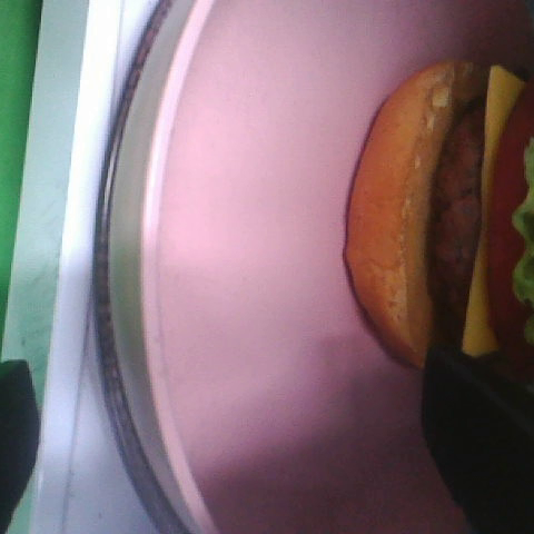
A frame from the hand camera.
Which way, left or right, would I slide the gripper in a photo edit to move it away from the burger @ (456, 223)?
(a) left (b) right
(a) left

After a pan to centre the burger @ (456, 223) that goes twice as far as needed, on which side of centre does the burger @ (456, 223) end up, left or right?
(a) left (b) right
(a) left

